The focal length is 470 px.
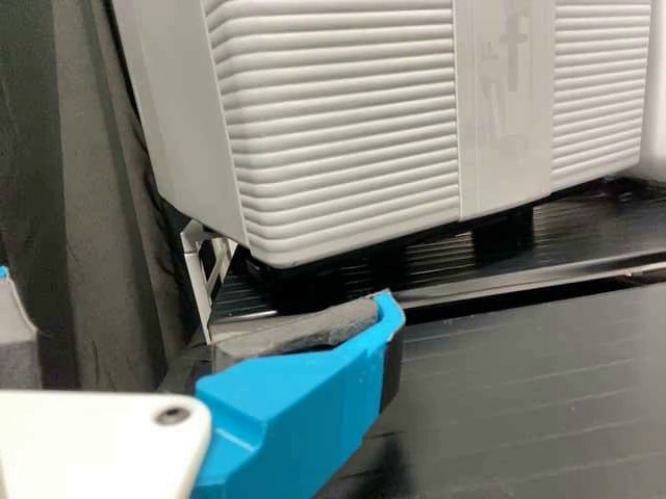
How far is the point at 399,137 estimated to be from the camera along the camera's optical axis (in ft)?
1.062

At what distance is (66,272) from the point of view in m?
0.903

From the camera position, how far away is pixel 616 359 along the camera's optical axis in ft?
0.795

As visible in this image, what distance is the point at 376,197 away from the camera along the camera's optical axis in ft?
1.070

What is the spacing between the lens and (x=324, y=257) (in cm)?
32.4

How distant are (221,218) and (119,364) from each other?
69.5 centimetres

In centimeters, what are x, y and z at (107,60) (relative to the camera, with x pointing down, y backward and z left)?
(-35.7, -90.7, 42.7)

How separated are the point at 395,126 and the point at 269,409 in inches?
10.45

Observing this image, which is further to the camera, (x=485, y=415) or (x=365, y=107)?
(x=365, y=107)

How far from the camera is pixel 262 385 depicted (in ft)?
0.314

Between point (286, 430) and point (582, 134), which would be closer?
point (286, 430)

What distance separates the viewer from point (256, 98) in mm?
283

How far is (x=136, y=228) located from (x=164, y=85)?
23.72 inches

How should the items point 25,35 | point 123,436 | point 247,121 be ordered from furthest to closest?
point 25,35
point 247,121
point 123,436

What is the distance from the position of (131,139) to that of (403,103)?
750 millimetres

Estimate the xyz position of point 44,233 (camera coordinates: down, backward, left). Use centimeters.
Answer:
(-2.4, -90.1, 54.6)

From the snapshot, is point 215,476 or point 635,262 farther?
point 635,262

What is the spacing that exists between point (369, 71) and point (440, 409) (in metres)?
0.207

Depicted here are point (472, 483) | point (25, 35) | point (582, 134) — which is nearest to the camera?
point (472, 483)

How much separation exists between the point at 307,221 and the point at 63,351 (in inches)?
30.62

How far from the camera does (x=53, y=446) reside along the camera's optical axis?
0.068 meters

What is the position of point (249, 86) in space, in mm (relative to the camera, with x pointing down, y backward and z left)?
(-95, -282, 48)

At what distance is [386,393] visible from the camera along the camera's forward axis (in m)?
0.128
